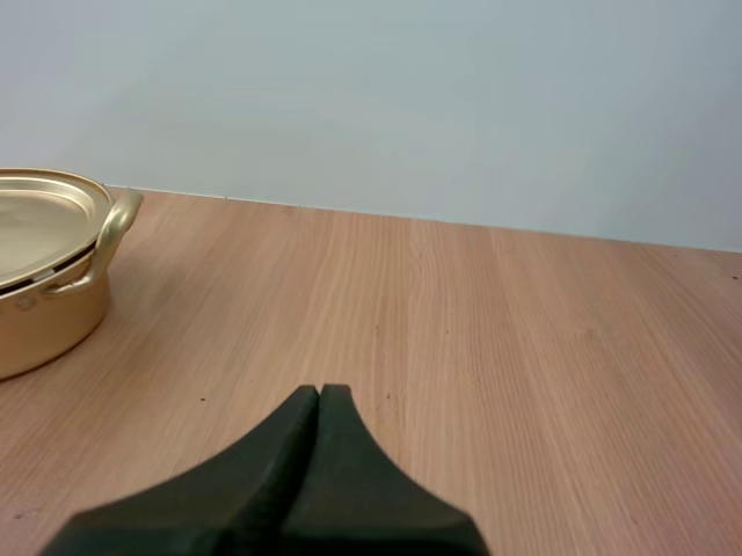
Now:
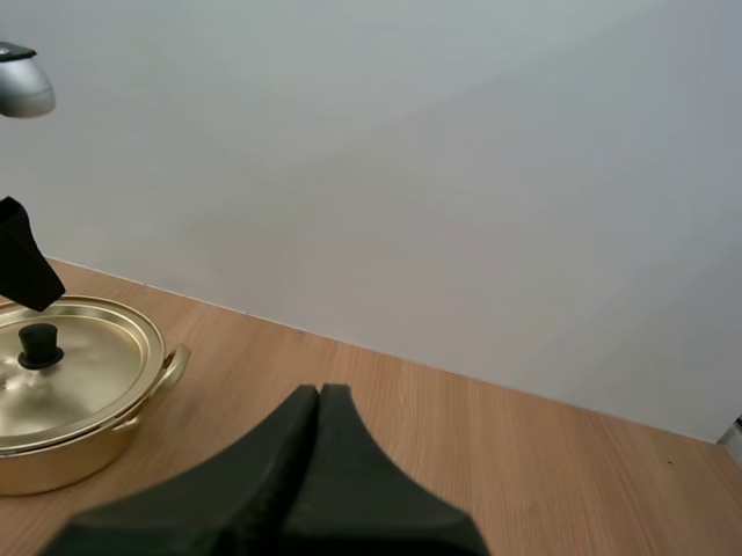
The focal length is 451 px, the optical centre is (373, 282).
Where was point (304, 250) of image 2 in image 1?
[273, 100]
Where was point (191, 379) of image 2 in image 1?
[167, 261]
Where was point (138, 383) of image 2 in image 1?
[82, 236]
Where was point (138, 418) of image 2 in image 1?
[91, 277]
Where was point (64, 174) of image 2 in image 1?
out of view
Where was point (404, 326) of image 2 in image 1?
[405, 176]
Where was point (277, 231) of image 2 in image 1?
[237, 79]
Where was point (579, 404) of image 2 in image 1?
[619, 238]
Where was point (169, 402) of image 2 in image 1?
[142, 284]
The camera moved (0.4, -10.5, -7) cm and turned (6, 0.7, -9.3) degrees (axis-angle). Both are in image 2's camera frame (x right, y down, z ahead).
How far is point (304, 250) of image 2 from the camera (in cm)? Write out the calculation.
Match in image 1: (273, 100)
Lens distortion: small
With the camera's turn undone = (273, 100) rotated by (-6, -0.7, 9.3) degrees = (297, 139)
Disparity in y = 139 - 250 = -111 px
Pixels from centre = 139 - 282 = -143 px
Depth = (focal length * move down - pixels from centre * move ahead) / disparity = (451 * (-10.5) - (-143) * (-7)) / (-111) = (-4735.5 - 1001) / (-111) = -5736.5 / (-111) = 51.7 cm
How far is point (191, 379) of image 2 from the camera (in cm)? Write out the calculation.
Match in image 1: (167, 261)
Lens distortion: small
With the camera's turn undone = (167, 261) rotated by (-6, -0.7, 9.3) degrees = (163, 275)
Disparity in y = 275 - 379 = -104 px
Pixels from centre = 275 - 282 = -7 px
Depth = (focal length * move down - pixels from centre * move ahead) / disparity = (451 * (-10.5) - (-7) * (-7)) / (-104) = (-4735.5 - 49) / (-104) = -4784.5 / (-104) = 46.0 cm
